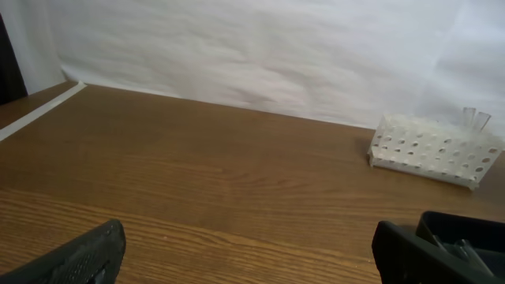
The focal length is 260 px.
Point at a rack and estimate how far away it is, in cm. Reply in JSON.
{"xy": [432, 150], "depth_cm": 42.8}
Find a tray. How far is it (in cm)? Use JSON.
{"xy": [469, 233], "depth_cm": 31.8}
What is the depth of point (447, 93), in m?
0.554
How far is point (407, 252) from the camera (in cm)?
7.6
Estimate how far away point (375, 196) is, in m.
0.397
